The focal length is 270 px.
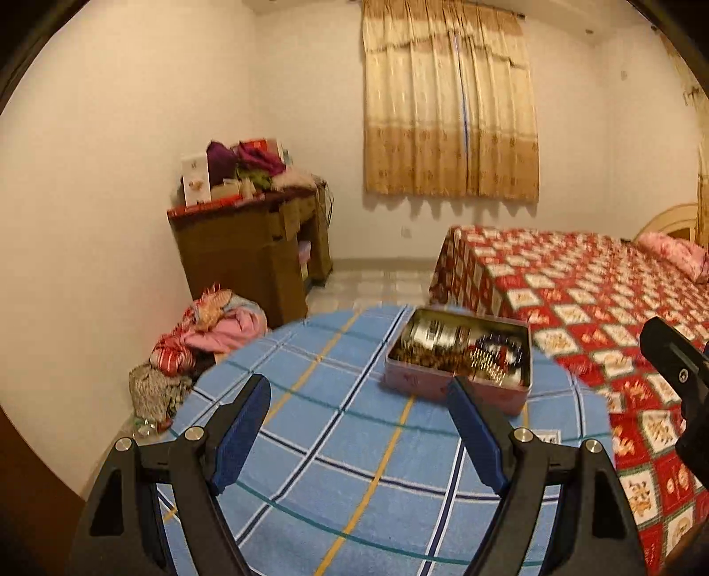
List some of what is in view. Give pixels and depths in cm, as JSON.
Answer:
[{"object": "round table", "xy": [310, 465], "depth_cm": 25.9}]

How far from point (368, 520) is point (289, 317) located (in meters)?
1.281

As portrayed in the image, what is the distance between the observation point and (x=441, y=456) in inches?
10.20

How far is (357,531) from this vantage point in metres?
0.186

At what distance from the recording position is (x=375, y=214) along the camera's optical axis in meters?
2.200

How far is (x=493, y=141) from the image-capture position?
5.540 ft

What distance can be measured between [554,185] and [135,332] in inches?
122.19

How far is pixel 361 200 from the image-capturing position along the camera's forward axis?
2.151 metres

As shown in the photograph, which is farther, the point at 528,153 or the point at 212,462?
the point at 528,153

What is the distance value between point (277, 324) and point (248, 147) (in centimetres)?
109.7

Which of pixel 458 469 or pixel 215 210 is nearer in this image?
pixel 458 469

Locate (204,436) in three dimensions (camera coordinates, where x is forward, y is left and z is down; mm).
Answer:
(67, 47, 41)

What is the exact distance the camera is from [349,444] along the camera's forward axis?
286 mm

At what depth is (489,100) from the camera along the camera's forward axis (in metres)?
1.533

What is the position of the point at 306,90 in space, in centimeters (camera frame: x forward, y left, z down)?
(170.9, 41.8, -177.6)

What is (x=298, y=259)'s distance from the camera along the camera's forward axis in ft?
4.881

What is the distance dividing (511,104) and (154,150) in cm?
249.5

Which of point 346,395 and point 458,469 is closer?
point 458,469
